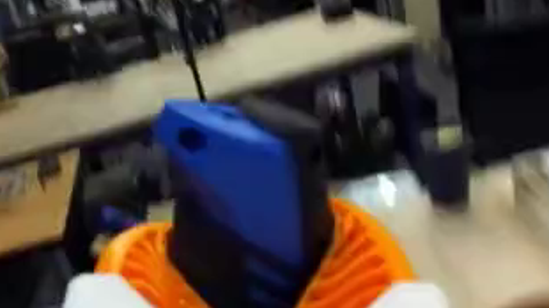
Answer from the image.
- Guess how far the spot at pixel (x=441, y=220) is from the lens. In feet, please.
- About 3.0 feet.
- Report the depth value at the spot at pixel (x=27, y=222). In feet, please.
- About 5.3 feet.
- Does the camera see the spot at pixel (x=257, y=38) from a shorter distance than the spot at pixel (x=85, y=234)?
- No.
